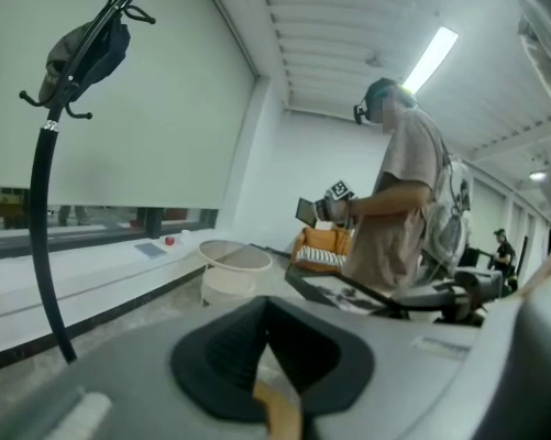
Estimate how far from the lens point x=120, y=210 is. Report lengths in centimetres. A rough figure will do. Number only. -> 92
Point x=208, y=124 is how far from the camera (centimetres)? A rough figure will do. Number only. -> 135
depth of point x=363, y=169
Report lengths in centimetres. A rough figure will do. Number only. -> 275
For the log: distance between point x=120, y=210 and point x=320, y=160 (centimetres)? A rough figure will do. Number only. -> 289
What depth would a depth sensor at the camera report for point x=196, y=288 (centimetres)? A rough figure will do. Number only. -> 134
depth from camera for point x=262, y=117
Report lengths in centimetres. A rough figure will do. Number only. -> 198
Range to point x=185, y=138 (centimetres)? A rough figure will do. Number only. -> 114
